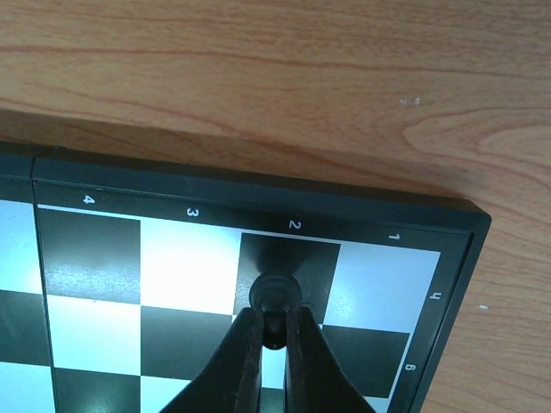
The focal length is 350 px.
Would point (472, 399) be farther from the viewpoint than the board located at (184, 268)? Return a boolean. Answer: true
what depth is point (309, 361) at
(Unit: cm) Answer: 6.4 cm
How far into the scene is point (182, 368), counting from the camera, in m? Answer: 0.128 m
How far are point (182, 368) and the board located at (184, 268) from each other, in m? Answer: 0.043 m
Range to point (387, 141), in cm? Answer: 11.7 cm
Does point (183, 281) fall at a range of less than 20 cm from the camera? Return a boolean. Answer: true
